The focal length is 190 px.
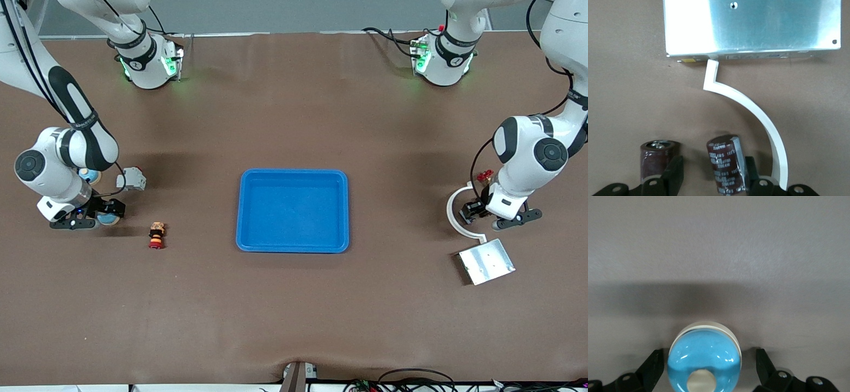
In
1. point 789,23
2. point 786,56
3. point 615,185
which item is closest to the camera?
point 615,185

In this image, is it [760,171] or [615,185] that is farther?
[760,171]

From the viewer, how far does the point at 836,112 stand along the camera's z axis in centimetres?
17.9

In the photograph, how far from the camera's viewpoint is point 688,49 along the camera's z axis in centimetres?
14.2

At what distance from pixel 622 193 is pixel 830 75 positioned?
19.0 cm

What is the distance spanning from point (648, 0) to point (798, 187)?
0.193m

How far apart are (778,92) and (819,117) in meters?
0.047

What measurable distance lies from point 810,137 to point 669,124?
0.137m

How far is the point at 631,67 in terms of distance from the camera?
0.183 m

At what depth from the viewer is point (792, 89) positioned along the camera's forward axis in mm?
179

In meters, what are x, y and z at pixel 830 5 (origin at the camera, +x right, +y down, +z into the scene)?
(0.081, -0.068, 0.137)

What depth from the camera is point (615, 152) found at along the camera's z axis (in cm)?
18.9

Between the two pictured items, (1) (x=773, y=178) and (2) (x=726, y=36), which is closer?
(2) (x=726, y=36)

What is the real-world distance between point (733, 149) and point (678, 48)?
0.091 m

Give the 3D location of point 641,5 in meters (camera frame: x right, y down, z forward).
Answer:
(-0.072, -0.086, 0.178)

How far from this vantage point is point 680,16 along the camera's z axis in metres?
0.141

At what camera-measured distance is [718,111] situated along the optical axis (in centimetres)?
18.3

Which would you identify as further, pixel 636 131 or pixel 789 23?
pixel 636 131

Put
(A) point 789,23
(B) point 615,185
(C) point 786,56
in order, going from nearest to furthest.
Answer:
(B) point 615,185, (A) point 789,23, (C) point 786,56

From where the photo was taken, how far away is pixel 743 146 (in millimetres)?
185

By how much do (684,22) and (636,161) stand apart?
140mm

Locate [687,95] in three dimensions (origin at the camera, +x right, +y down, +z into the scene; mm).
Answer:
(-30, -2, 183)

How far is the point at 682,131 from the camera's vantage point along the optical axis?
0.186 m
